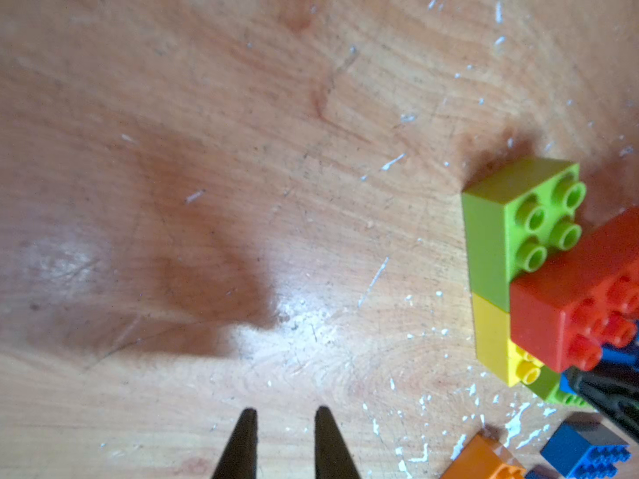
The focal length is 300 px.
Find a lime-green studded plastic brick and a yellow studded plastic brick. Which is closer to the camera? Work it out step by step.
Lime-green studded plastic brick: pixel (520, 208), depth ≈ 10.5 cm
Yellow studded plastic brick: pixel (505, 358), depth ≈ 14.1 cm
Comparison: 10.5 < 14.1
Closer: lime-green studded plastic brick
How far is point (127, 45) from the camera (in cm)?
7.0
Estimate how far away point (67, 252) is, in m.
0.082
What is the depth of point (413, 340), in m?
0.140
